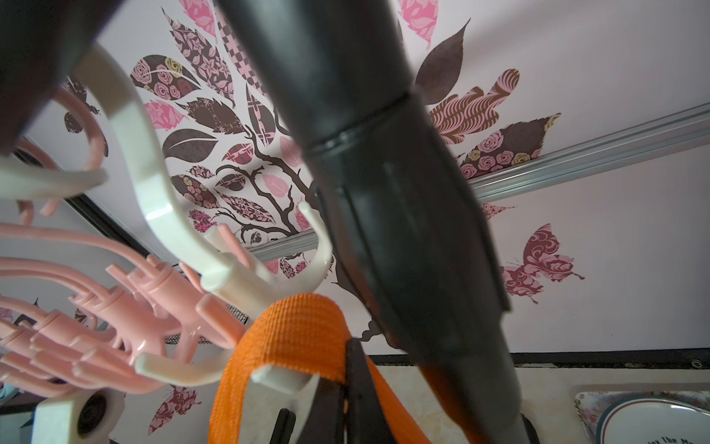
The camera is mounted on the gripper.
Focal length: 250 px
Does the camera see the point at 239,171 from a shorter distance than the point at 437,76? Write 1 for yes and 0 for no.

0

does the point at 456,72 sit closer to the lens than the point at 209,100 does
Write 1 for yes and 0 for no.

1

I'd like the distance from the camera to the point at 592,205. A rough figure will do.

The camera is 39 centimetres from the point at 592,205.

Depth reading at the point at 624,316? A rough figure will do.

The depth is 48 centimetres.

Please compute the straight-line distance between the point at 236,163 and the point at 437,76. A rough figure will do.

Around 38 centimetres, point to point.

